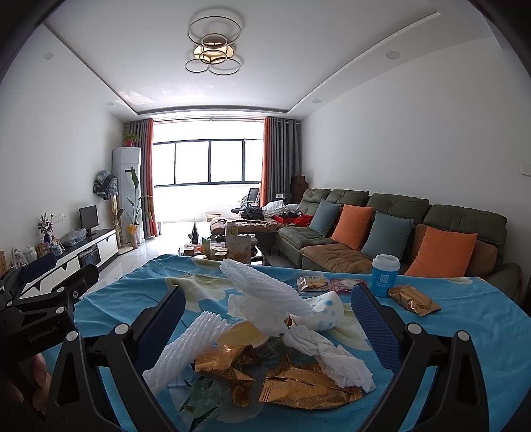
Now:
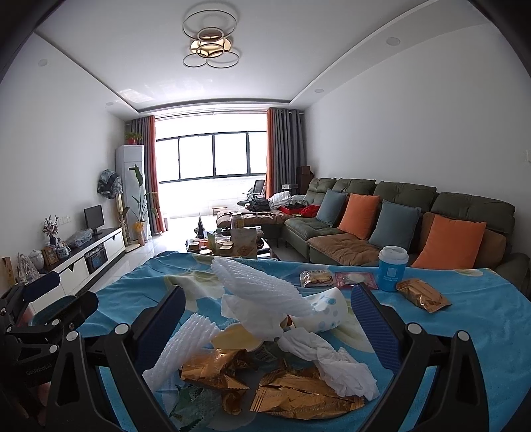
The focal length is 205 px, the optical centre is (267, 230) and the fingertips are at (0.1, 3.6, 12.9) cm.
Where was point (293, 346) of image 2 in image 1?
[296, 342]
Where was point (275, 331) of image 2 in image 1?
[280, 327]
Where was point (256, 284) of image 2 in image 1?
[264, 283]
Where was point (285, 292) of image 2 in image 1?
[288, 292]
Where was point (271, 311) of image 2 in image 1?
[276, 309]
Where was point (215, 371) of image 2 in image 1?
[227, 364]
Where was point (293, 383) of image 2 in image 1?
[297, 375]
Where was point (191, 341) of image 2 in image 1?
[204, 336]
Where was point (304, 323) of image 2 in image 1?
[305, 321]
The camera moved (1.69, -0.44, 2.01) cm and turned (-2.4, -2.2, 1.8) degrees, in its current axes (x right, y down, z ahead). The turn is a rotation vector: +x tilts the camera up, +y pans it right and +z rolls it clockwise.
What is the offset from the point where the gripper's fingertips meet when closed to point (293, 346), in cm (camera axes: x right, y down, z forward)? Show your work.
Match in image 1: (296, 342)
Lens distortion: too large to triangulate
Estimated depth ~ 18.0 cm
Right of the camera ~ 2.6 cm
Down from the camera ~ 11.6 cm
Offset = (right, down, depth) - fingertips = (2.6, 11.6, 18.0) - (0.1, 3.6, 12.9) = (2.5, 8.0, 5.1) cm
Between the fingers? no
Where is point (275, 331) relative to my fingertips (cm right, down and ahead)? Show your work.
Match in image 1: (280, 327)
Lens distortion: too large to triangulate
Estimated depth ~ 18.1 cm
Right of the camera ~ 0.8 cm
Down from the camera ~ 9.8 cm
Offset = (right, down, depth) - fingertips = (0.8, 9.8, 18.1) - (0.1, 3.6, 12.9) = (0.7, 6.2, 5.2) cm
Between the fingers? no
